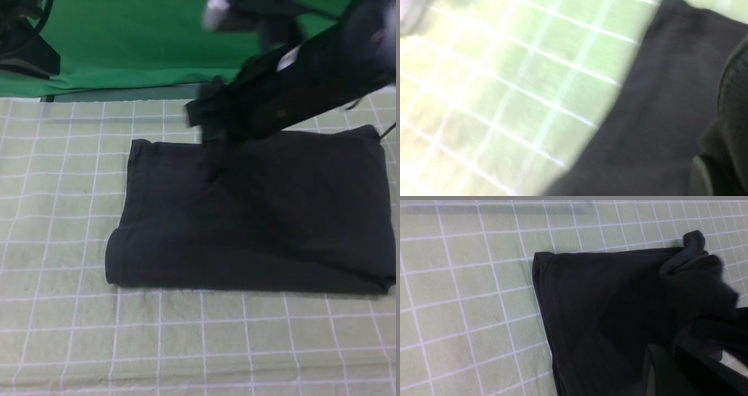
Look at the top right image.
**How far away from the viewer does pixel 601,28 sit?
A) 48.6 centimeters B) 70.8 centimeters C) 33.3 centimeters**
C

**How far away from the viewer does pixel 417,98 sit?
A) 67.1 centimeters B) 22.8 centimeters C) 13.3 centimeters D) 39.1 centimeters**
D

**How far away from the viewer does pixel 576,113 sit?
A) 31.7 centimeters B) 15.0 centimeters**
A

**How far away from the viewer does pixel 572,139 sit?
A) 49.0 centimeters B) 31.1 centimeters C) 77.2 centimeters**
B

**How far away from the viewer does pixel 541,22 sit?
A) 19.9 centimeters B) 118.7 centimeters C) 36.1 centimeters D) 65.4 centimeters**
C

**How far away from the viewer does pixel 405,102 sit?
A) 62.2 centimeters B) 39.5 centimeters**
B

